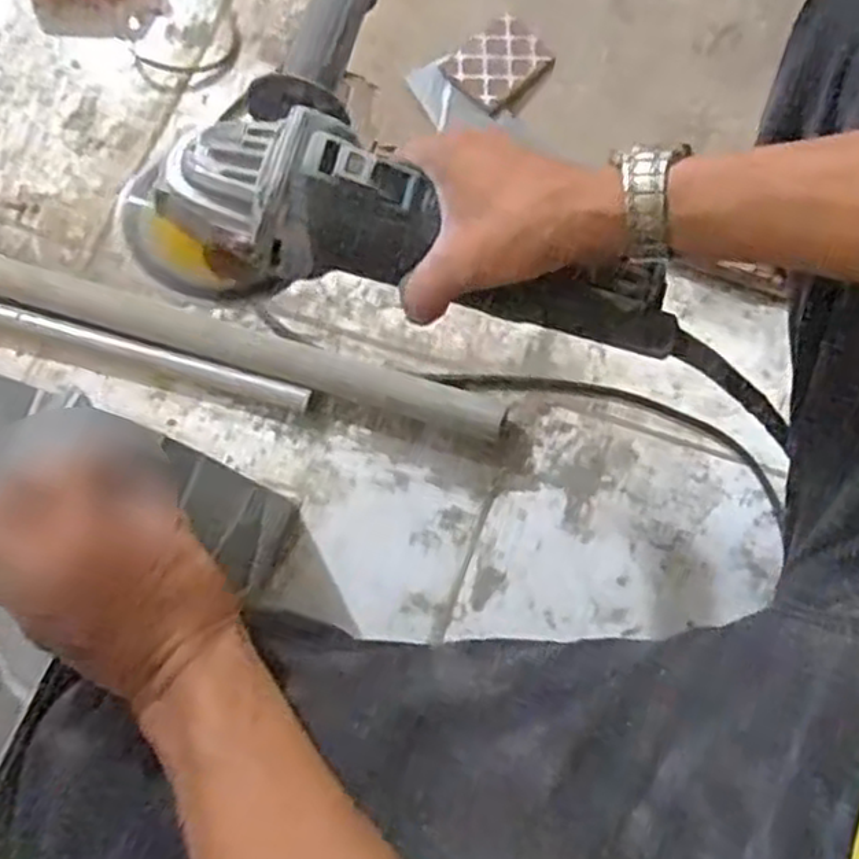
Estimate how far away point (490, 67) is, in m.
0.84
